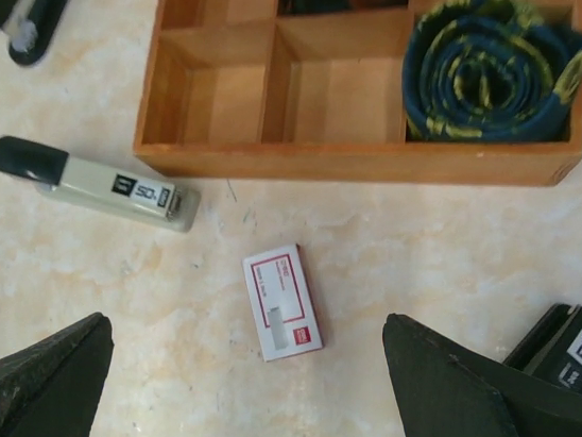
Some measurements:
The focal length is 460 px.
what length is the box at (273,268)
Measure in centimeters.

approximately 6.7 cm

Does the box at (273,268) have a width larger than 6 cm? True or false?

false

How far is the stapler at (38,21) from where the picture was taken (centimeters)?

approximately 40.0 cm

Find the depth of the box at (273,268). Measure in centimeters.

approximately 30.1 cm

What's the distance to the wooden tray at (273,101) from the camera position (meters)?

approximately 0.308 m

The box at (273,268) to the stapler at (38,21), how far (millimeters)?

approximately 312 mm

